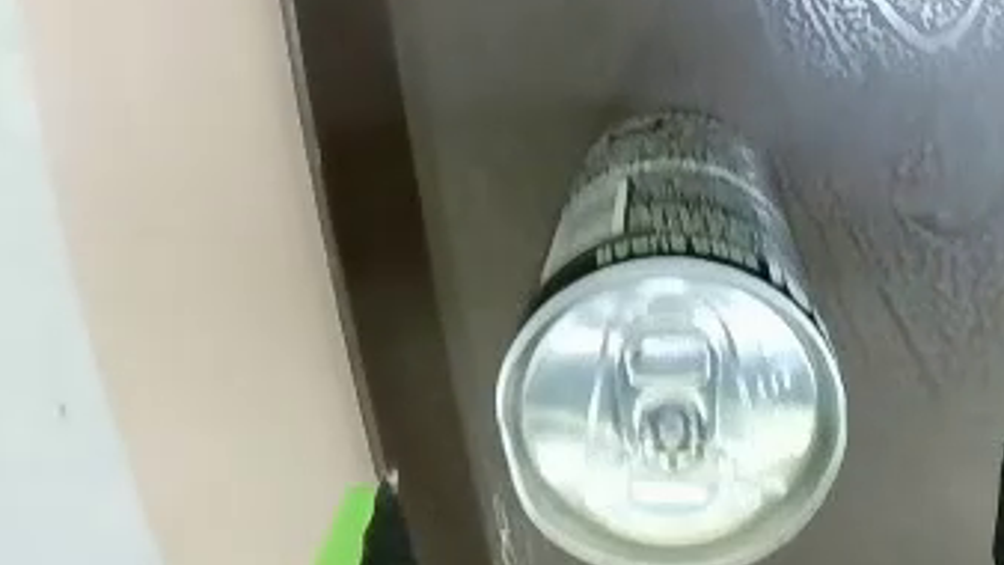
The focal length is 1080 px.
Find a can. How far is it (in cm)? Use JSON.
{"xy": [669, 394], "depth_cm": 15.6}
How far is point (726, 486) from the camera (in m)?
0.16
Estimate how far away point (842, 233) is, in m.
0.27
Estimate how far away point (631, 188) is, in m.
0.19
